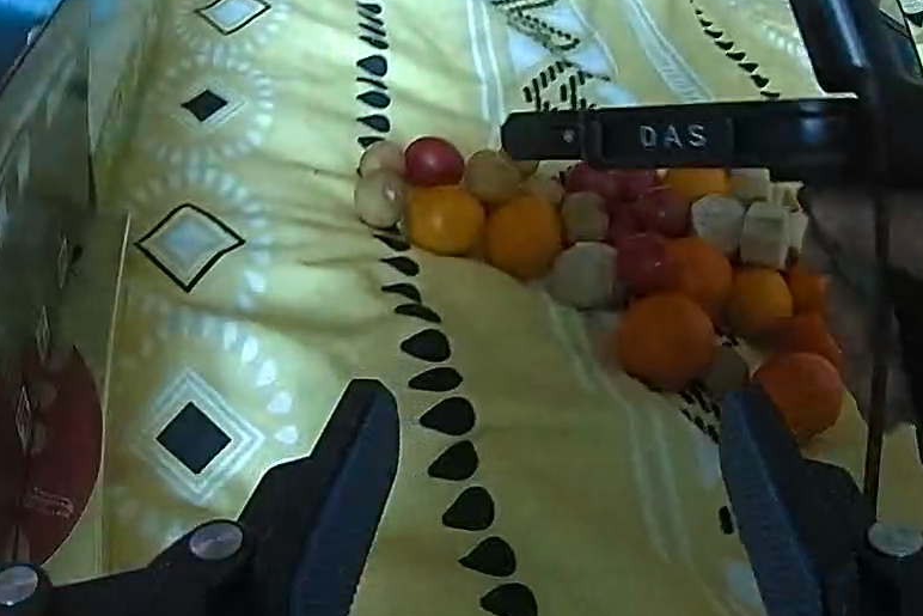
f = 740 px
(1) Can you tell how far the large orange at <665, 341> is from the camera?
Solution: 30.2 cm.
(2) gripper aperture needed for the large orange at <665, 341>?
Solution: 4.3 cm.
